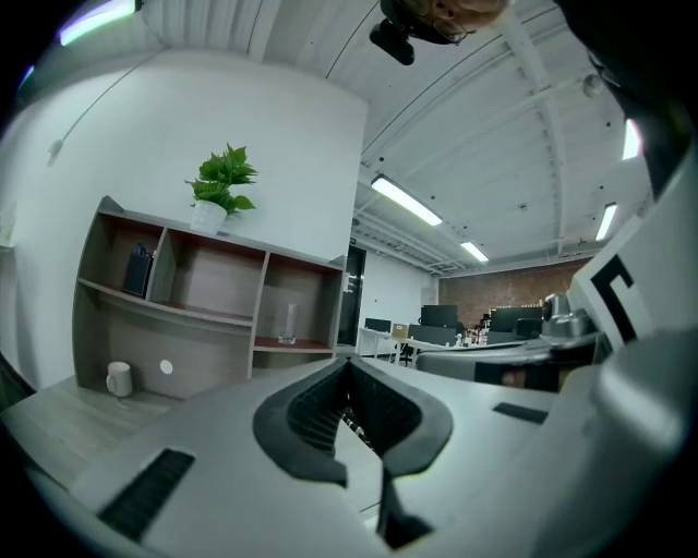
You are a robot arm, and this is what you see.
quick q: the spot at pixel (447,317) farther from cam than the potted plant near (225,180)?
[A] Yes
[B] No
A
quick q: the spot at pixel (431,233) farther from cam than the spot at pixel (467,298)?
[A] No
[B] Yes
A
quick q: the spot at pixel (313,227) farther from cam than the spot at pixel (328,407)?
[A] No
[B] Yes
B
